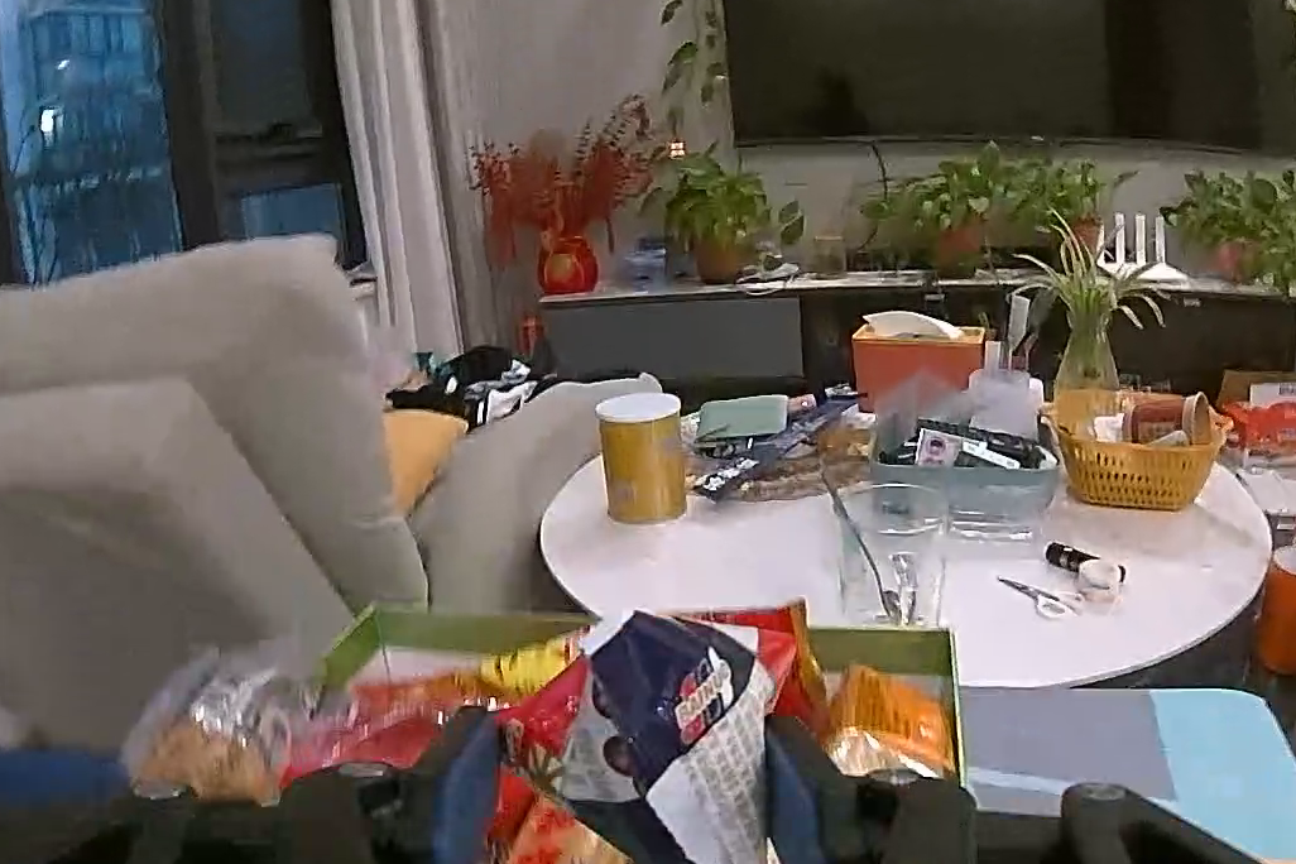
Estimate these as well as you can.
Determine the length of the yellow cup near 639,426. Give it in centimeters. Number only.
13.1
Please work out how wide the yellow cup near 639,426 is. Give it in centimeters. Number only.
8.0
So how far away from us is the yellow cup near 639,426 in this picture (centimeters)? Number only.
91.1
